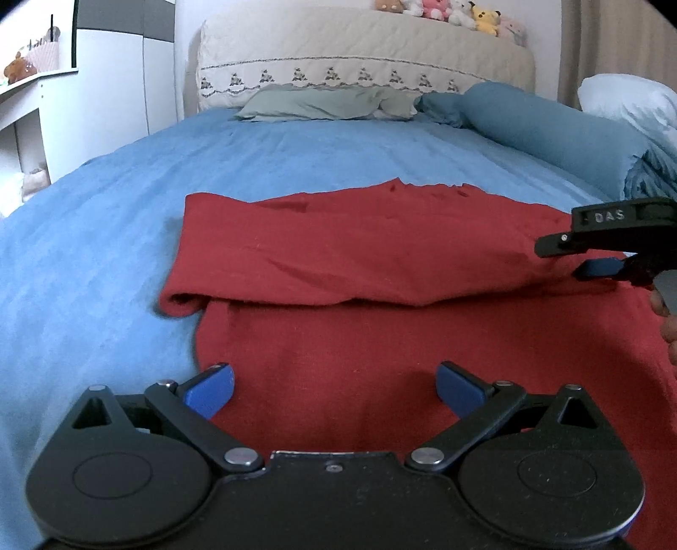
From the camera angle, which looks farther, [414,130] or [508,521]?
[414,130]

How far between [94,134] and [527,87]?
2.107 metres

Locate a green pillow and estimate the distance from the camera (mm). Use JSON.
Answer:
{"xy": [321, 103], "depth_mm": 1049}

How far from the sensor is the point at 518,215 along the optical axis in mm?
316

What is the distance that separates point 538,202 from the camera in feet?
1.303

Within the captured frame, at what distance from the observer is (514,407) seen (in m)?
0.077

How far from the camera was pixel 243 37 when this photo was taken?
1.154m

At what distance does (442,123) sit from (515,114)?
0.402 metres

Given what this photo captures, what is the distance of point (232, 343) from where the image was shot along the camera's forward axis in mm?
161

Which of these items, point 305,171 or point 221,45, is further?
point 221,45

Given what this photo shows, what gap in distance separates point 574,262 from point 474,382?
197 mm

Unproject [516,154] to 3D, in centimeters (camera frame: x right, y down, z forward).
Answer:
(51.6, -38.8, 72.8)

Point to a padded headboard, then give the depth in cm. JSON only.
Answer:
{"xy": [360, 46], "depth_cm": 120.7}

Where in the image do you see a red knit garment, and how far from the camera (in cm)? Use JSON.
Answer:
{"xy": [360, 270], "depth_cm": 20.5}

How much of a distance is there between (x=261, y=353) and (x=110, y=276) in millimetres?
148

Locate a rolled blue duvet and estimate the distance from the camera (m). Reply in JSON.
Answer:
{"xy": [550, 126], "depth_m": 0.625}

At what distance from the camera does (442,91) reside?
1317 mm

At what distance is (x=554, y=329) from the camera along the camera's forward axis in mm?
173

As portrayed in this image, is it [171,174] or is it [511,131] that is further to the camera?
[511,131]

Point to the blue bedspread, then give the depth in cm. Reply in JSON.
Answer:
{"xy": [105, 236], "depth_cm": 25.6}

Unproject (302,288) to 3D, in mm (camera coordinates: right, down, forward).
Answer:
(-19, -1, 188)

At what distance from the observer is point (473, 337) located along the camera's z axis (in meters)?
0.169
